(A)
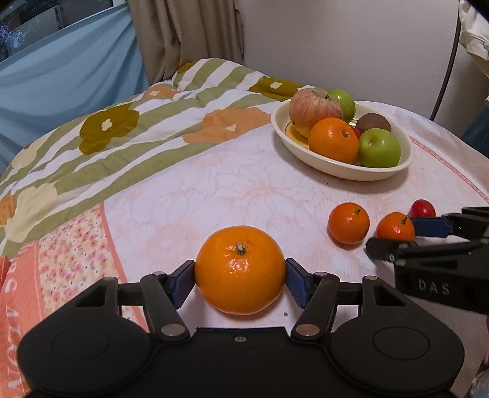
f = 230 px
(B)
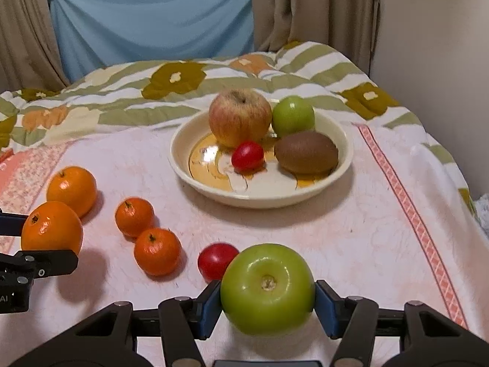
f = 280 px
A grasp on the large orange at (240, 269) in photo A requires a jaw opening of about 56 mm.
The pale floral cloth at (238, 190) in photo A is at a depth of 236 mm.
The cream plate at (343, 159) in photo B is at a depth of 265 mm.
